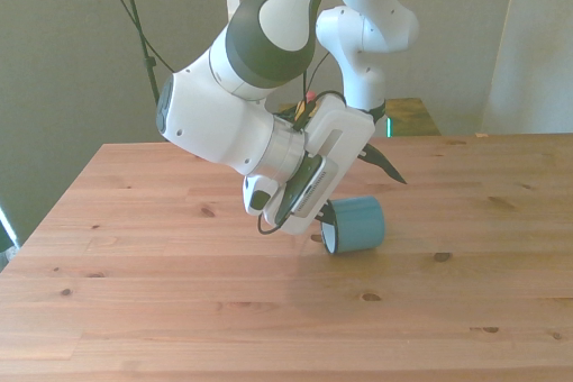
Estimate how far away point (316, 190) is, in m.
0.596
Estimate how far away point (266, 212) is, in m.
0.591
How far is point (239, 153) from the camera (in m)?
0.522
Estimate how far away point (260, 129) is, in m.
0.524
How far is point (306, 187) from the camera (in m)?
0.591
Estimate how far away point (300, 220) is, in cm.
61.8
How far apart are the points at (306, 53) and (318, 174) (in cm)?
17.1
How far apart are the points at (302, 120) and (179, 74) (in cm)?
15.9
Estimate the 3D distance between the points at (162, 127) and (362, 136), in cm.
24.8
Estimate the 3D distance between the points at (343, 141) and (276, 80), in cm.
13.2
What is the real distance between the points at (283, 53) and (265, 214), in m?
0.227
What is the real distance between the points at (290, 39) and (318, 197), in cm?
22.7
